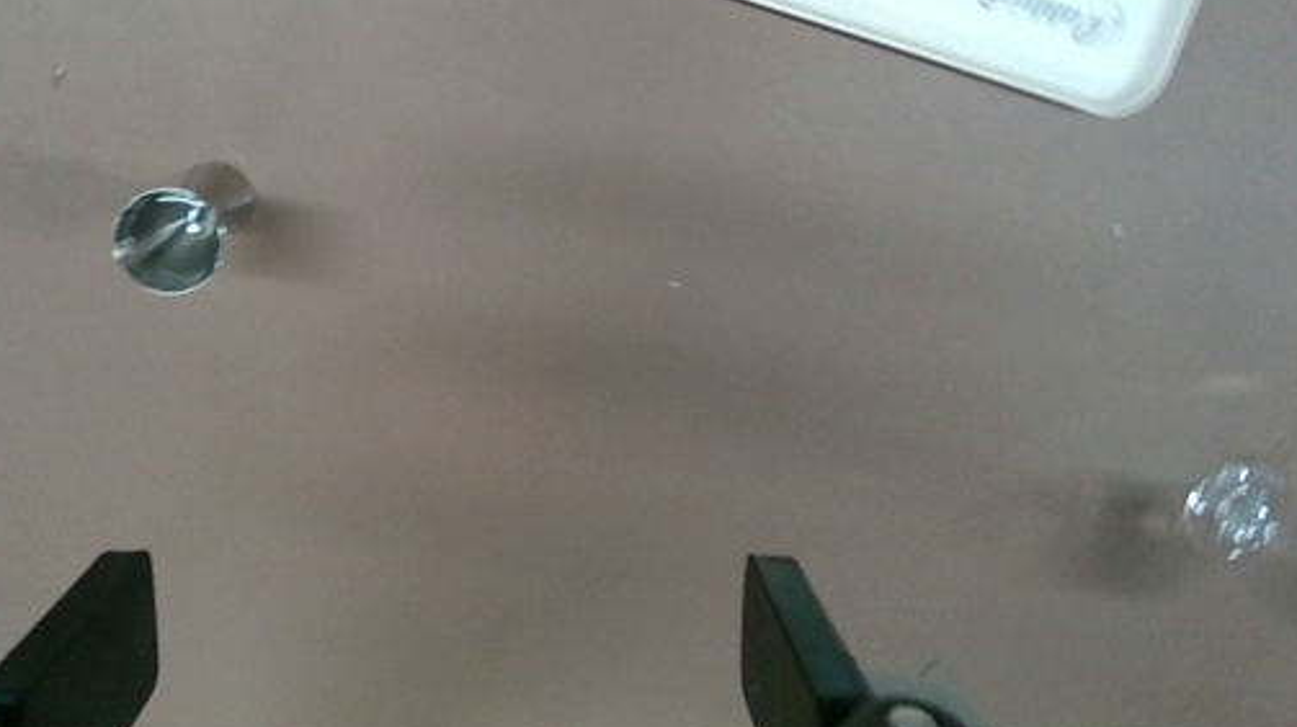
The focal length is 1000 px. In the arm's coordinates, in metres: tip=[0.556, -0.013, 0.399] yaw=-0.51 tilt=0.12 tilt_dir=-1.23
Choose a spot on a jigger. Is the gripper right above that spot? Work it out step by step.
Jigger: at (168, 238)
Going straight down, the gripper lands at: (426, 230)
Offset right in the picture ≈ -0.114 m
Offset up in the picture ≈ 0.018 m
Picture right, in the arm's axes = (cos(yaw), sin(yaw)) = (cos(-0.51), sin(-0.51)) = (0.873, -0.488)
Picture up, in the arm's axes = (-sin(yaw), cos(yaw)) = (0.488, 0.873)
Move = offset right · picture right + offset up · picture up = -0.114 · (0.873, -0.488) + 0.018 · (0.488, 0.873) = (-0.091, 0.071) m
Target = tip + move = (0.556, -0.013) + (-0.091, 0.071) = (0.465, 0.058) m
Distance to move = √((-0.091)² + 0.071²) = 0.115 m
Lined up (within 0.02 m)? 0.115 ≥ 0.02, so no
